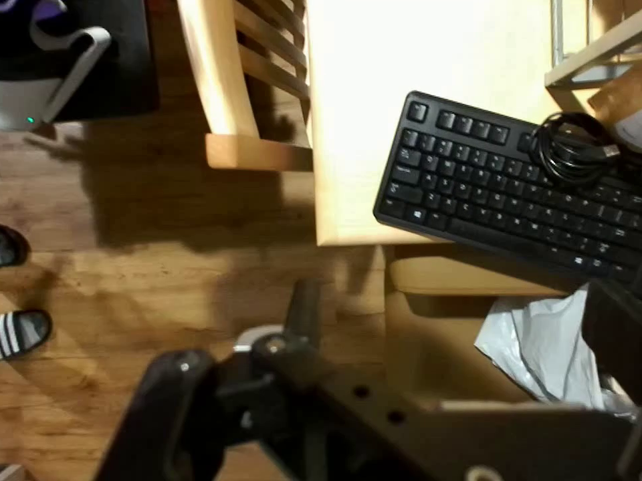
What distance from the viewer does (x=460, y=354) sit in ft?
2.726

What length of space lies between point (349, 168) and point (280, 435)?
17.75 inches

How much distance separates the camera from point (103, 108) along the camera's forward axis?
62.1 cm

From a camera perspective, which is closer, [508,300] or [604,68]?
[604,68]

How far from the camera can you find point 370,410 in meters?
0.086

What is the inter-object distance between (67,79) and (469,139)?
0.458 m

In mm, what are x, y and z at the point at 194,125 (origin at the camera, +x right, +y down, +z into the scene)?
(-341, -313, 1362)

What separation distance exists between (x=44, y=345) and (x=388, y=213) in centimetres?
134.7

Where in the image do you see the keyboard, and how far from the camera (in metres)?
[577,208], 0.504 metres

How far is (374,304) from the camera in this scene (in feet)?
4.537

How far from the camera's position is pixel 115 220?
142.1 centimetres

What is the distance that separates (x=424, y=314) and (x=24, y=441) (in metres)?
1.371

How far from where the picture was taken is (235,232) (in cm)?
139.0

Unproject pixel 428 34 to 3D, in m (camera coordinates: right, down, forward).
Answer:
(0.117, -0.224, 0.526)

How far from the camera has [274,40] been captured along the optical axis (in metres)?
0.608

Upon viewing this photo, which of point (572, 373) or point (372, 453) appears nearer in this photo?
point (372, 453)

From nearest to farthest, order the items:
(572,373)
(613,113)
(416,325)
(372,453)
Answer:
(372,453) → (613,113) → (572,373) → (416,325)

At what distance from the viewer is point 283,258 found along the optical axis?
1.388 m
